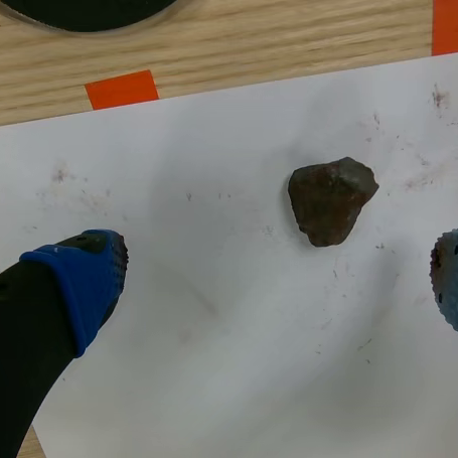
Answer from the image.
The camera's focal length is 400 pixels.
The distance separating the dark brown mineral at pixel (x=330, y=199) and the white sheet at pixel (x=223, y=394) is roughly 9.2 cm.
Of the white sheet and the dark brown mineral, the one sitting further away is the white sheet.
